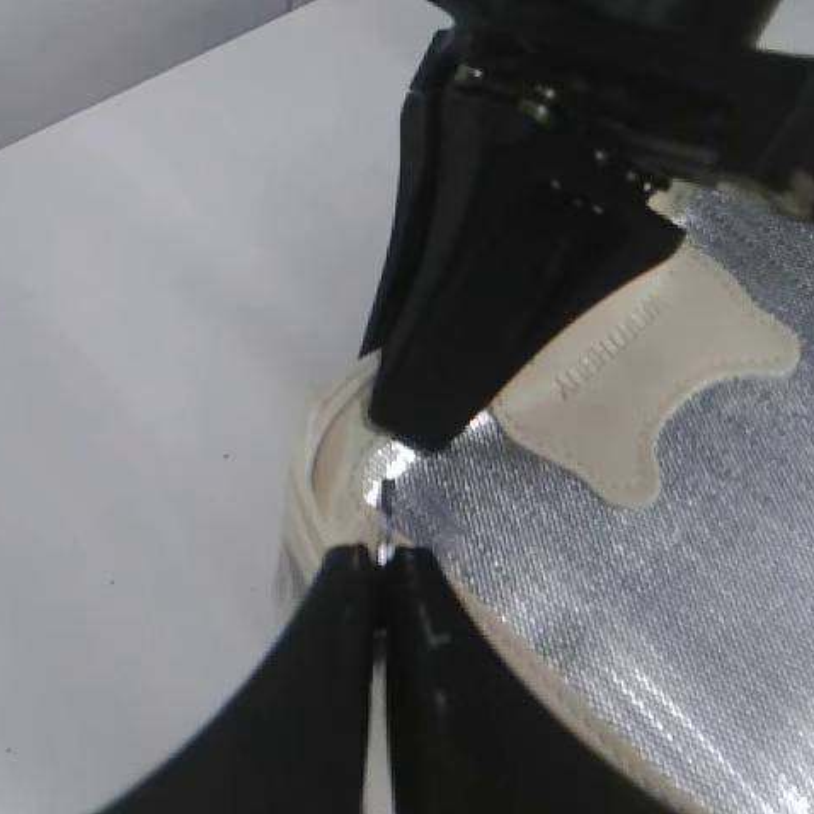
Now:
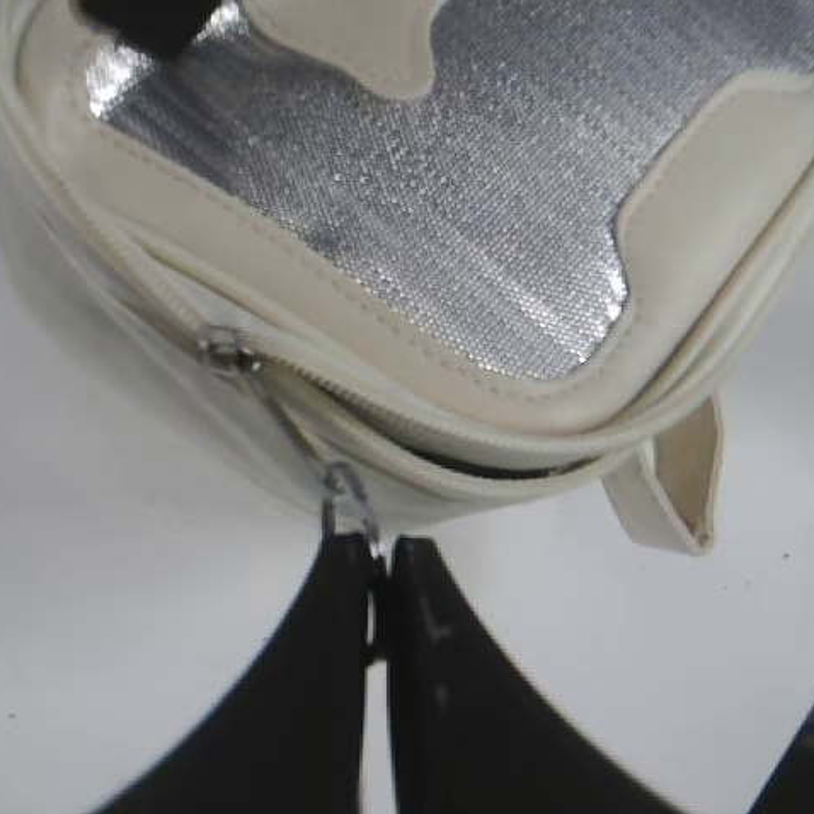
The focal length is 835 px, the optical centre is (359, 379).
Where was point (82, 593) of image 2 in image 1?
out of view
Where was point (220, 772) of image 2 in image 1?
on the gripper
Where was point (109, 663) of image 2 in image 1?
out of view
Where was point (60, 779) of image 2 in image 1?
out of view
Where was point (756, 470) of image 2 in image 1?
out of view
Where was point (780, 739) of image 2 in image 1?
out of view
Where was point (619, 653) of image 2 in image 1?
out of view
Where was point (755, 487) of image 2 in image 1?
out of view
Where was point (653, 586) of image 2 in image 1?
out of view
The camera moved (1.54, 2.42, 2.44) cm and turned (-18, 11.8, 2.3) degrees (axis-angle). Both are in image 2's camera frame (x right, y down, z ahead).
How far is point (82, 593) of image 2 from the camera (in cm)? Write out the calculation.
Same point in image 1: out of view, so can't triangulate
Depth ~ 23.4 cm
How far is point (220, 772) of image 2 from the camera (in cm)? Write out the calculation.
Same point in image 1: it moves with the camera, so can't triangulate
Depth ~ 6.7 cm
